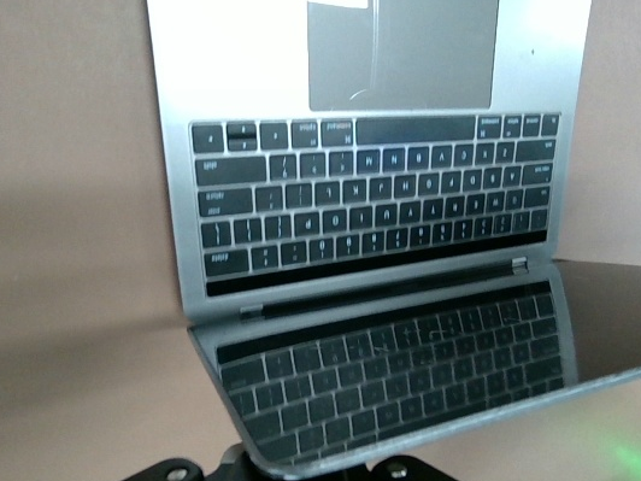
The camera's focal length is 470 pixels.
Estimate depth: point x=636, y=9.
14.0 in
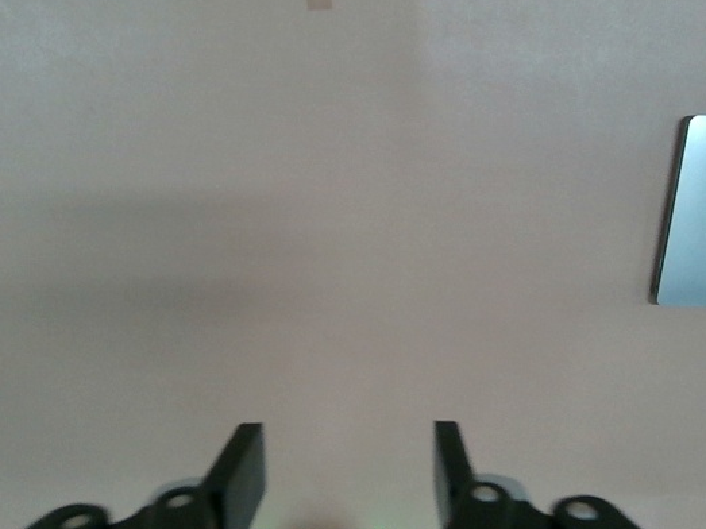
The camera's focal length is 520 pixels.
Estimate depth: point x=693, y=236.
21.6 in
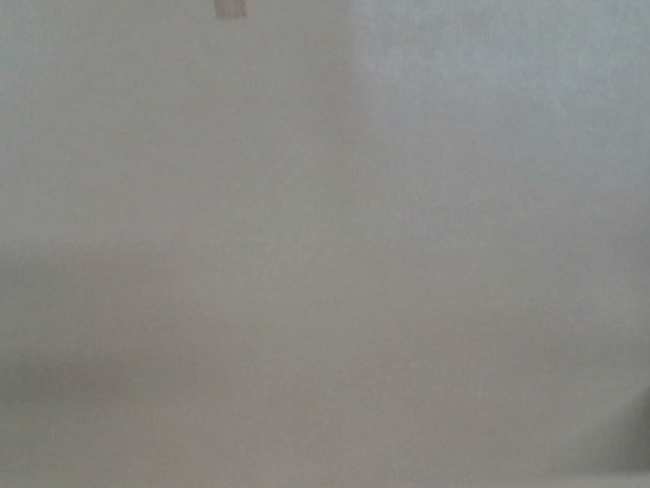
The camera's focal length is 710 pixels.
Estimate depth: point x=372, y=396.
24.0 in
